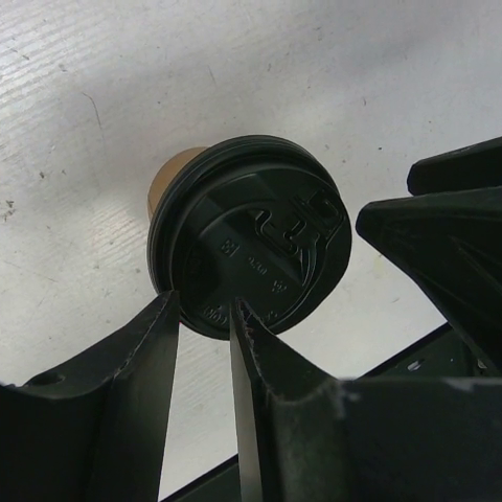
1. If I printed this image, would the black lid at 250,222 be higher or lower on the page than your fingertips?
higher
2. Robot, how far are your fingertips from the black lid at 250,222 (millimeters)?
36 mm
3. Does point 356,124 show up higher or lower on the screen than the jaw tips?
higher
